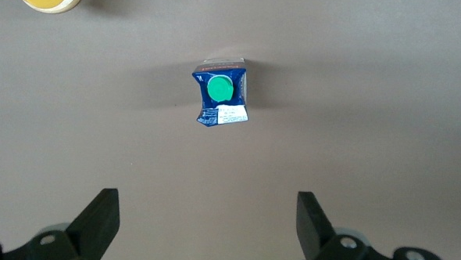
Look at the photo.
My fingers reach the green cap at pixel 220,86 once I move 0.1 cm right, 5.2 cm up and 22.4 cm forward.
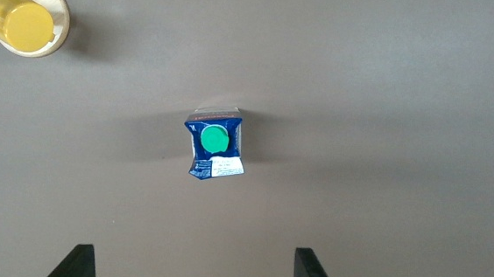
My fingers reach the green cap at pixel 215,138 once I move 0.8 cm right, 4.1 cm up and 24.3 cm forward.
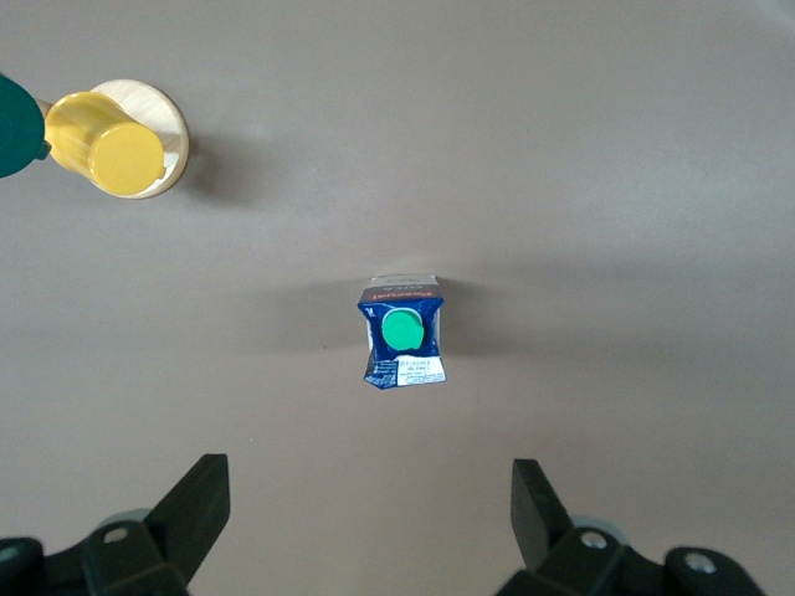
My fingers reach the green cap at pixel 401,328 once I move 1.0 cm right, 2.3 cm up and 22.3 cm forward.
